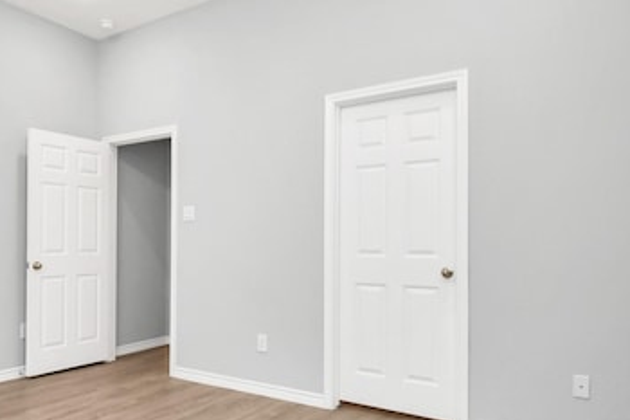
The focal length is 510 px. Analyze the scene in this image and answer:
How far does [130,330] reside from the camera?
498 cm

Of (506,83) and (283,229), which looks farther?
(283,229)

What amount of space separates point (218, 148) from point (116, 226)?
4.93 ft

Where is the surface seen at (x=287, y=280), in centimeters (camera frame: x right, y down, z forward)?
(-23, 52, 371)

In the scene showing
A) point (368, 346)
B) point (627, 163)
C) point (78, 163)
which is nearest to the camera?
point (627, 163)

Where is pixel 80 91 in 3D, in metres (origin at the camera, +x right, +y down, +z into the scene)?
(-2.26, -1.14, 4.59)

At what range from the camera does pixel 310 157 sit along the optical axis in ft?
12.1

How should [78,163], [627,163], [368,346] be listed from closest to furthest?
[627,163], [368,346], [78,163]

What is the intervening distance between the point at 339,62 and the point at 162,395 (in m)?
2.71

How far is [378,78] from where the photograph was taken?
351cm

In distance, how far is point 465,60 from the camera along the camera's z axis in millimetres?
3266

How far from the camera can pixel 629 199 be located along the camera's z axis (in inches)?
113

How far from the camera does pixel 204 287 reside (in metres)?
4.06

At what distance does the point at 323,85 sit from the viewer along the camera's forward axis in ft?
12.1

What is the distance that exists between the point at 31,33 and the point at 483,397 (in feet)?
14.7

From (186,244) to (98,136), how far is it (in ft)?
5.10

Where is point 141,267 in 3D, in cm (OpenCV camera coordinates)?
(-188, 62, 517)

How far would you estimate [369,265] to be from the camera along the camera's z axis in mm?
3513

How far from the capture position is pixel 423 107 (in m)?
3.42

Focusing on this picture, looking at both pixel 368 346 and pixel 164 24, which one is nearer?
pixel 368 346

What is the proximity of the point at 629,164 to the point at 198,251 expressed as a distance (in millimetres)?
2861

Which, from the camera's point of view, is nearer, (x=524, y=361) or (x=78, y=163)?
(x=524, y=361)

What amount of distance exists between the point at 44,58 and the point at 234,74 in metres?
1.81
